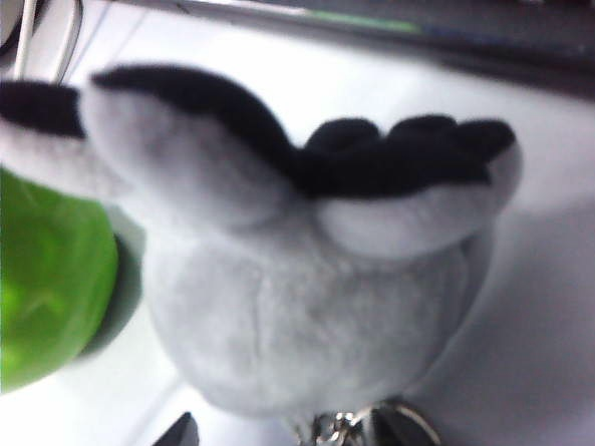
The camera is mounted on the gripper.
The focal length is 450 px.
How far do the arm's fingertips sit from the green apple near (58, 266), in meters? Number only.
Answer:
0.077
